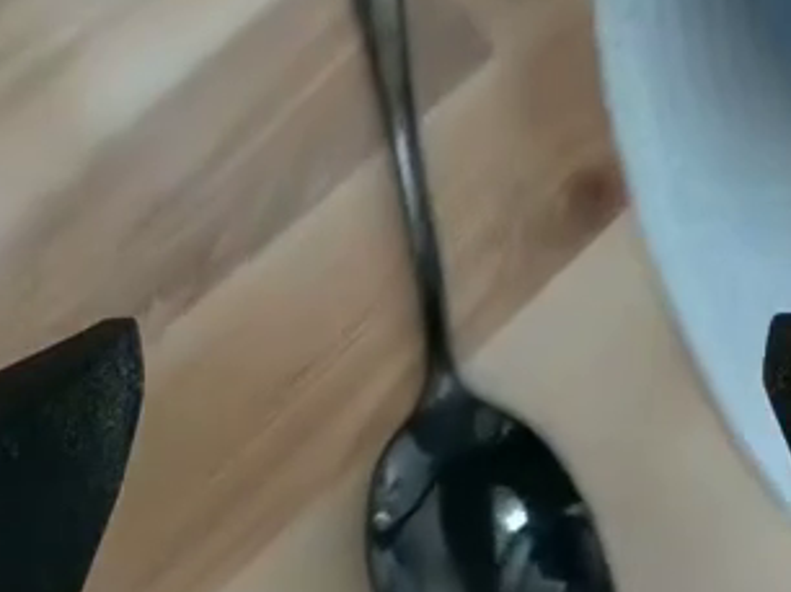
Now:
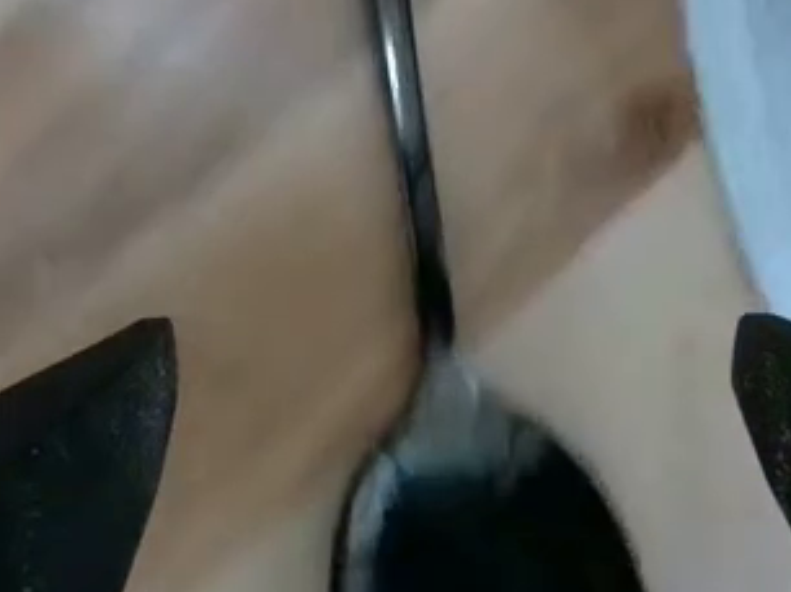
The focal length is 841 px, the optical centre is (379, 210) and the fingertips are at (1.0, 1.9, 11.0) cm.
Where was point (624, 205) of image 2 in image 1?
[572, 257]
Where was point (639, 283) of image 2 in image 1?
[586, 313]
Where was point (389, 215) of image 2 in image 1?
[398, 265]
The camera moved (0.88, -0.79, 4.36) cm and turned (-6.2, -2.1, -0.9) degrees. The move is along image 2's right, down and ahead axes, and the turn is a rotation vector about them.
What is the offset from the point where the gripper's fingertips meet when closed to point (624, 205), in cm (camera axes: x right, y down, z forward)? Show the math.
Match in image 1: (572, 257)
Lens distortion: small
Without the rotation = (572, 257) rotated by (6.2, 2.1, 0.9) degrees = (605, 169)
Parallax in y = 169 - 205 = -36 px
Pixels from centre = 169 - 210 = -41 px
Depth = (focal length * move down - pixels from centre * move ahead) / parallax = (841 * (-0.79) - (-41) * 4.36) / (-36) = (-664.39 - (-178.76)) / (-36) = -485.63 / (-36) = 13.5 cm
Right of the camera = (x - centre x) * depth / focal length = (624 - 379) * 13.5 / 841 = 3.9 cm
Down from the camera = (y - centre y) * depth / focal length = (205 - 210) * 13.5 / 841 = -0.1 cm
From the fingertips = (right, down, depth) - fingertips = (3.9, -0.1, 13.5) - (1.0, 1.9, 11.0) = (2.9, -2.0, 2.5) cm
Between the fingers? no
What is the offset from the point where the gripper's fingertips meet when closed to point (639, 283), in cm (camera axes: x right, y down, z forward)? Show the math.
Match in image 1: (586, 313)
Lens distortion: small
Without the rotation = (586, 313) rotated by (6.2, 2.1, 0.9) degrees = (616, 226)
Parallax in y = 226 - 283 = -57 px
Pixels from centre = 226 - 210 = 16 px
Depth = (focal length * move down - pixels from centre * move ahead) / parallax = (841 * (-0.79) - 16 * 4.36) / (-57) = (-664.39 - 69.76) / (-57) = -734.15 / (-57) = 12.9 cm
Right of the camera = (x - centre x) * depth / focal length = (639 - 379) * 12.9 / 841 = 4.0 cm
Down from the camera = (y - centre y) * depth / focal length = (283 - 210) * 12.9 / 841 = 1.1 cm
From the fingertips = (right, down, depth) - fingertips = (4.0, 1.1, 12.9) - (1.0, 1.9, 11.0) = (3.0, -0.8, 1.9) cm
Between the fingers? no
